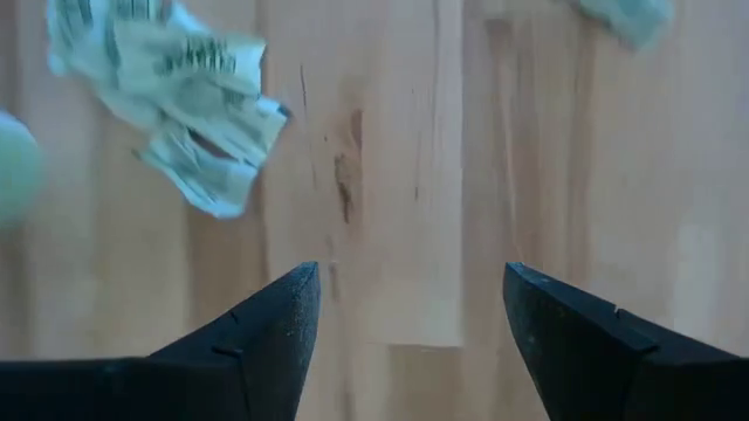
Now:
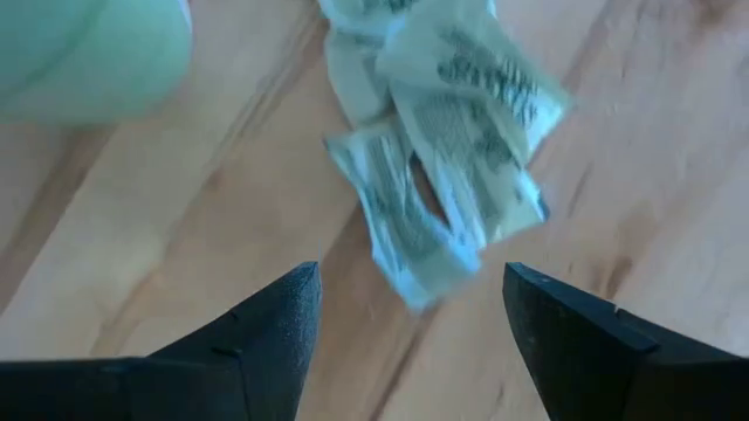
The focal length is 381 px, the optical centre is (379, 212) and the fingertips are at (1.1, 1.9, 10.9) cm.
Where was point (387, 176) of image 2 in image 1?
[181, 151]
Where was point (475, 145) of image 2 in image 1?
[223, 101]
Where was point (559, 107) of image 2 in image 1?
[259, 45]
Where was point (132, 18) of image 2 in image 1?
out of view
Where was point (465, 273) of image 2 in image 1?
[254, 179]
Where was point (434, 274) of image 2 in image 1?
[238, 191]
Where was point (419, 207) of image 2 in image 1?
[208, 158]
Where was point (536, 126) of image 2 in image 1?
[240, 68]
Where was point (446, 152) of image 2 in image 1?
[207, 116]
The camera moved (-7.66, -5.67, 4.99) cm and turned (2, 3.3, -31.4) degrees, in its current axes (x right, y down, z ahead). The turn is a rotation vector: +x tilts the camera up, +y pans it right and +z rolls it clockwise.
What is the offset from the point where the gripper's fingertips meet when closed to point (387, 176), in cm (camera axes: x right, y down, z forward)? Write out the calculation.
Same point in image 1: (181, 151)
Lens distortion: small
Corrected for the turn = (181, 151) rotated by (-2, -3.3, 31.4) degrees = (215, 61)
Shift in x = 215 - 387 = -172 px
Pixels from centre = 215 - 379 = -164 px
Depth = (focal length * move right - pixels from centre * move ahead) / shift = (381 * (-7.66) - (-164) * 4.99) / (-172) = (-2918.46 - (-818.36)) / (-172) = -2100.1 / (-172) = 12.2 cm
Right of the camera = (x - centre x) * depth / focal length = (387 - 379) * 12.2 / 381 = 0.3 cm
Down from the camera = (y - centre y) * depth / focal length = (176 - 212) * 12.2 / 381 = -1.2 cm
Offset = (right, down, depth) - fingertips = (0.3, -1.2, 12.2) - (1.1, 1.9, 10.9) = (-0.8, -3.1, 1.3) cm
Is that point where the fingertips would close? no
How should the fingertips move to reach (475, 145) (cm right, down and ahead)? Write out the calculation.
Same point in image 1: (223, 101)
Lens distortion: small
Corrected for the turn = (223, 101) rotated by (-2, -3.3, 31.4) degrees = (279, 42)
Shift in x = 279 - 475 = -196 px
Pixels from centre = 279 - 379 = -100 px
Depth = (focal length * move right - pixels from centre * move ahead) / shift = (381 * (-7.66) - (-100) * 4.99) / (-196) = (-2918.46 - (-499)) / (-196) = -2419.46 / (-196) = 12.3 cm
Right of the camera = (x - centre x) * depth / focal length = (475 - 379) * 12.3 / 381 = 3.1 cm
Down from the camera = (y - centre y) * depth / focal length = (145 - 212) * 12.3 / 381 = -2.2 cm
Offset = (right, down, depth) - fingertips = (3.1, -2.2, 12.3) - (1.1, 1.9, 10.9) = (2.0, -4.1, 1.4) cm
Is that point where the fingertips would close? no
